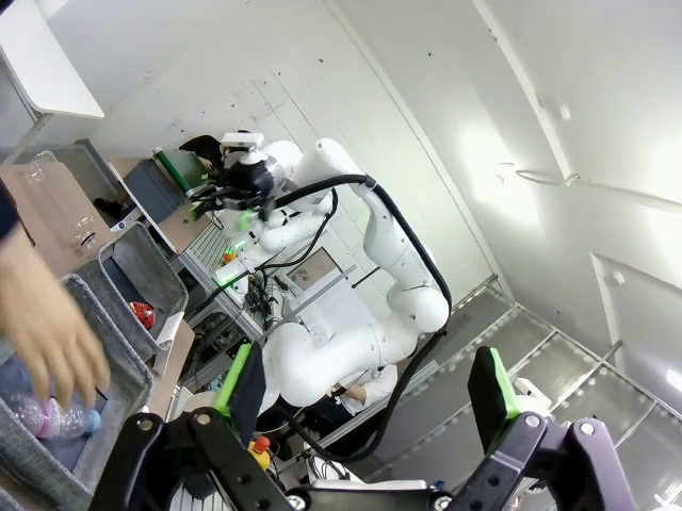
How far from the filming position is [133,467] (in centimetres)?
7.6

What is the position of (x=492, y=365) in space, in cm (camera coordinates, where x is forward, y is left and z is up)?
(12.0, -5.4, -3.4)

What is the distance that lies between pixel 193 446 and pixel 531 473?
93mm

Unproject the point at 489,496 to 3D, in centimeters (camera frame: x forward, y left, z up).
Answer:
(6.7, -3.3, -4.9)

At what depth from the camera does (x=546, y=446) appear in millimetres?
84

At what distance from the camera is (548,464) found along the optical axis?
0.08 metres

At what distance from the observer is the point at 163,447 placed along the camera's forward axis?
0.293 feet

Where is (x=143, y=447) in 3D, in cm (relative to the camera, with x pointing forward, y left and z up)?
(8.3, 4.8, -4.7)

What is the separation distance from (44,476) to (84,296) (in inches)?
8.83

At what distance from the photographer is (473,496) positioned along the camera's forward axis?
0.07 m

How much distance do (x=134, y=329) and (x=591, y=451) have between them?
1.770 ft

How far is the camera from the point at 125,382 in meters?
0.46

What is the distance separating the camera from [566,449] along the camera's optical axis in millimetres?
82

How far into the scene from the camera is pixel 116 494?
0.07 metres

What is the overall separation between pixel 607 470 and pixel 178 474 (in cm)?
11.5

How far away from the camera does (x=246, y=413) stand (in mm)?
120
